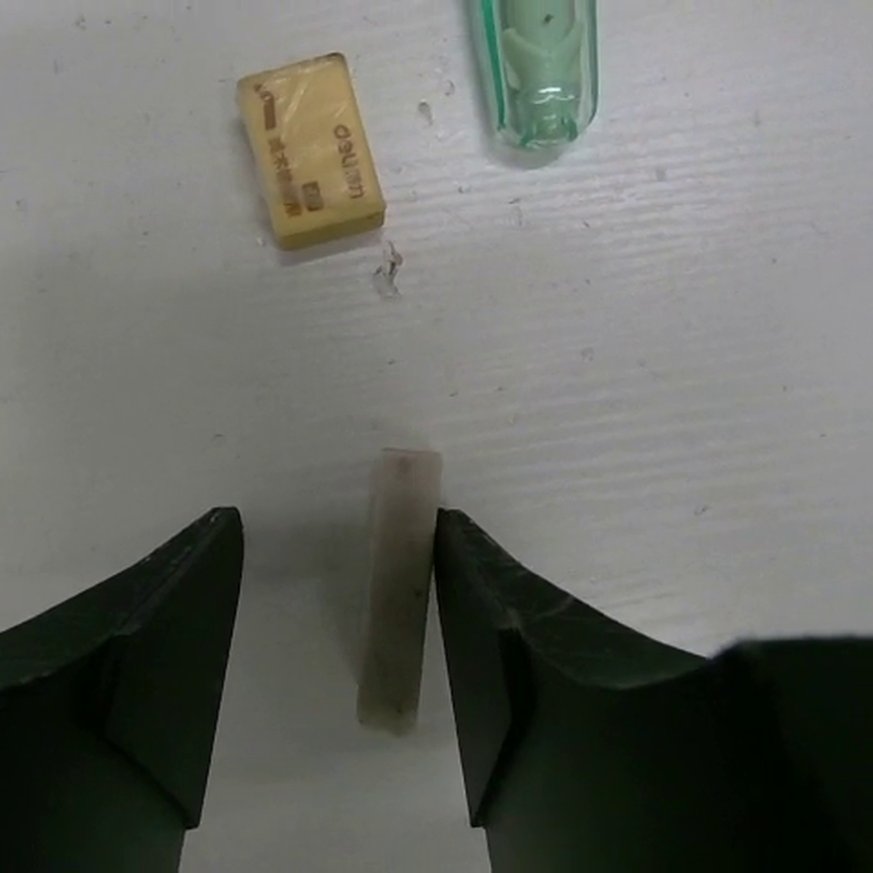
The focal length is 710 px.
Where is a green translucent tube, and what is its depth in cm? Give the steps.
Location: (541, 55)
Endpoints: (486, 75), (597, 75)
Apparent span = 597 - 486 = 111 px
Real span ~ 2.2 cm
Distance from the camera = focal length * real span / apparent span = 710 * 2.2 / 111 = 14.1 cm
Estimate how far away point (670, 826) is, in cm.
4.5
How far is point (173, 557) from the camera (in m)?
0.112
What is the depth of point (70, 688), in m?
0.065
